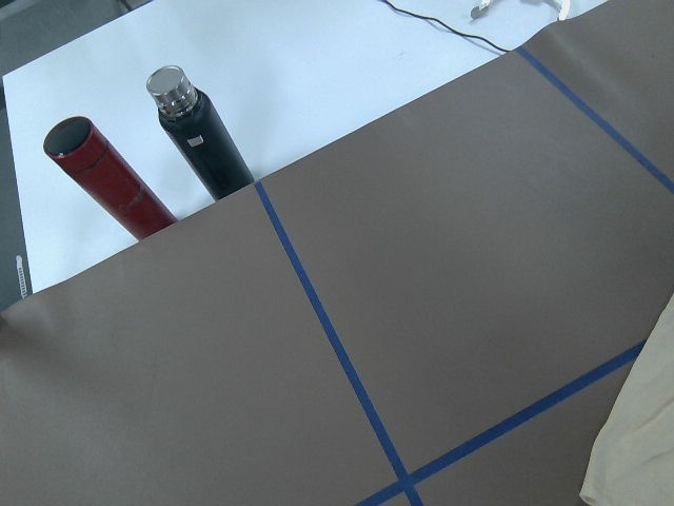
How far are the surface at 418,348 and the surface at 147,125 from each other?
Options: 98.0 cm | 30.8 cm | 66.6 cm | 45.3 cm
66.6 cm
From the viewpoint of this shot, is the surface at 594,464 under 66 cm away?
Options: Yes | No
Yes
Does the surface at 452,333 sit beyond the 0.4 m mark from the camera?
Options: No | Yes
Yes
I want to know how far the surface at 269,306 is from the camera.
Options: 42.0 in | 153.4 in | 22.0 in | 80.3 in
22.0 in
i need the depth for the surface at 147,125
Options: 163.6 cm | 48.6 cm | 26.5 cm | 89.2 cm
89.2 cm
